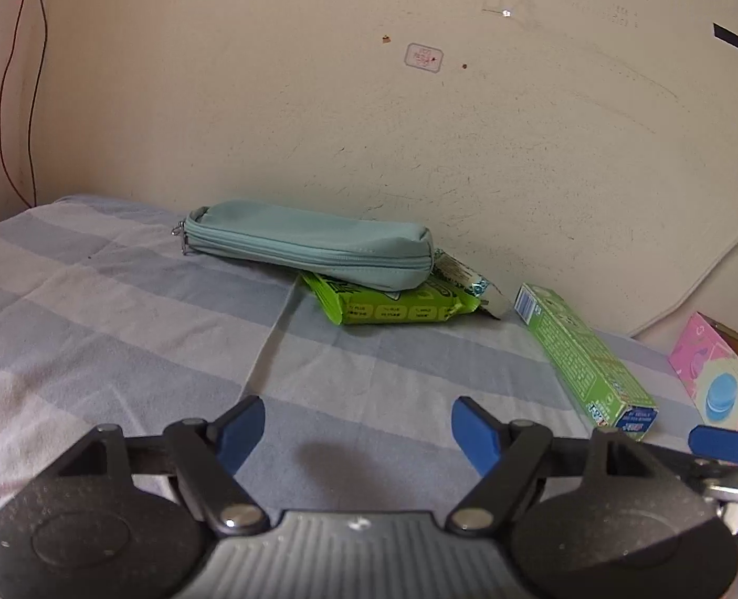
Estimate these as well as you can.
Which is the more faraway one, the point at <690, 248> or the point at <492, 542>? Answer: The point at <690, 248>.
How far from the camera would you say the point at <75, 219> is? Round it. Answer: About 32 centimeters.
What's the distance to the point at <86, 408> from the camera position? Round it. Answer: About 14 centimeters.
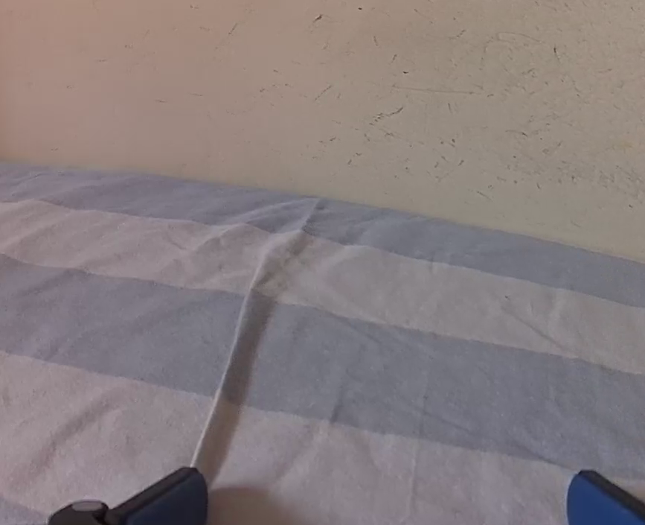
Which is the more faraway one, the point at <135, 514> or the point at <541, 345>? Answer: The point at <541, 345>.
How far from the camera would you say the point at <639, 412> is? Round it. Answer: About 18 centimeters.
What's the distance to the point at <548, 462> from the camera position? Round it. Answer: About 16 centimeters.
